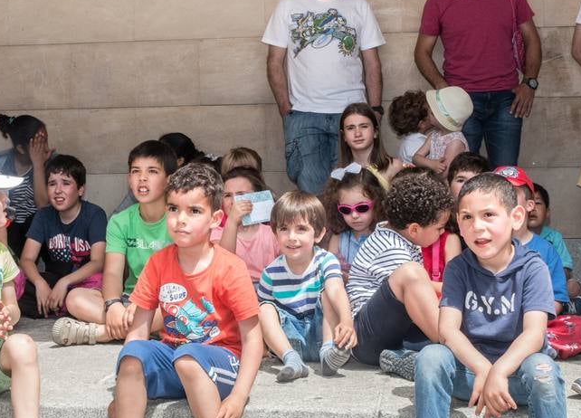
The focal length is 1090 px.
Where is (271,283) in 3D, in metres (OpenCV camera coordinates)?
(-0.09, 0.36, 5.23)

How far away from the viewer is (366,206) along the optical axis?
567cm

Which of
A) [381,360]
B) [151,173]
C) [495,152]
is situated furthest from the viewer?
[495,152]

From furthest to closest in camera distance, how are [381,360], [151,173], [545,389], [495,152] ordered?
1. [495,152]
2. [151,173]
3. [381,360]
4. [545,389]

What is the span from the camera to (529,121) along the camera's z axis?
7741 millimetres

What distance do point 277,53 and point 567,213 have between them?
234cm

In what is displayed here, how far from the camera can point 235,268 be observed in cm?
449

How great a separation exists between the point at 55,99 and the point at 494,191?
4823mm

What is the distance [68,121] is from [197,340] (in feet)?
13.6

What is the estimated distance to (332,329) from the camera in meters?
5.01

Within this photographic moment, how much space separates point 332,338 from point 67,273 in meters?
2.23

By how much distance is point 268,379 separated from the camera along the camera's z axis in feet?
15.6

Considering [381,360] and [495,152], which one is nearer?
[381,360]

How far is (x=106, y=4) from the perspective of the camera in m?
8.17

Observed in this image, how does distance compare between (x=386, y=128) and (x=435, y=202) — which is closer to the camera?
(x=435, y=202)

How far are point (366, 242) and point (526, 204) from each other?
0.85 metres

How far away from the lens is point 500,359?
13.3 ft

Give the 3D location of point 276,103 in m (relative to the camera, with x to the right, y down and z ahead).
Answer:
(-0.10, -0.78, 8.00)

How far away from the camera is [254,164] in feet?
22.3

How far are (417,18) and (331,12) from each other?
2.36 ft

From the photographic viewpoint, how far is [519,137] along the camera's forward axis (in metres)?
7.30

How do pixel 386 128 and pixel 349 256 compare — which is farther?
pixel 386 128

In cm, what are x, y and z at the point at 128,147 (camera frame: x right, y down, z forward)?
(-122, -47, 817)
